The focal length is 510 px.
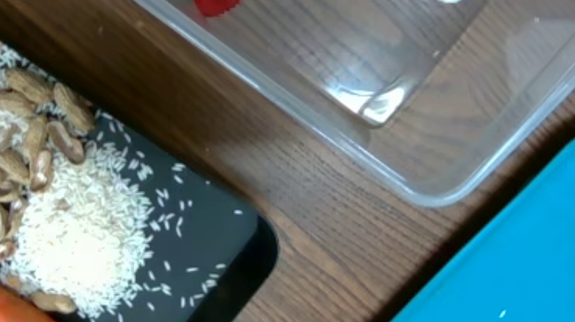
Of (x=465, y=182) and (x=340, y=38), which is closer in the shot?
(x=465, y=182)

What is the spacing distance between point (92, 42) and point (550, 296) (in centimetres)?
32.0

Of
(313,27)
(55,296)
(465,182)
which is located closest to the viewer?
(465,182)

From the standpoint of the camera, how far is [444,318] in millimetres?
326

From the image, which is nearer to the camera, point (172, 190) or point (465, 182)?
point (465, 182)

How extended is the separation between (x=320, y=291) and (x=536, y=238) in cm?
13.9

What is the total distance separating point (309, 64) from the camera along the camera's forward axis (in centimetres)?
28.4

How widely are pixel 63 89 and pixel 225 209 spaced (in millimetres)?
111

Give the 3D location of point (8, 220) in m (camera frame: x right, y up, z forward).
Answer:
(-0.161, -0.034, 0.285)

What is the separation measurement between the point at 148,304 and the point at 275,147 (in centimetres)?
12.6

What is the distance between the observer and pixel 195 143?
0.954ft

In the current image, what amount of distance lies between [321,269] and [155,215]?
0.108m

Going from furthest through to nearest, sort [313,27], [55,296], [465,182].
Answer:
[55,296]
[313,27]
[465,182]

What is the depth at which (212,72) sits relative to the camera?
28.2cm

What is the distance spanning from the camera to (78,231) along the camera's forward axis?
0.290 meters

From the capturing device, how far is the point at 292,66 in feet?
0.929

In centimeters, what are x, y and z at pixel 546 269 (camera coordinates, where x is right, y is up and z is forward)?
(16.4, -7.0, 32.3)

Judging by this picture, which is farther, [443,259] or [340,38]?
[443,259]

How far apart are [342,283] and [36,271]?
0.187m

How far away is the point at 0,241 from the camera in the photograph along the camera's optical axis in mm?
287

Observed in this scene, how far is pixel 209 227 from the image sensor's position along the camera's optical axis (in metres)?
0.300

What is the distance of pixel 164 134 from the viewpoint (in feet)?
0.946

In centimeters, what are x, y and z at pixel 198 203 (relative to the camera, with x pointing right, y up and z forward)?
(-5.3, -2.5, 29.6)
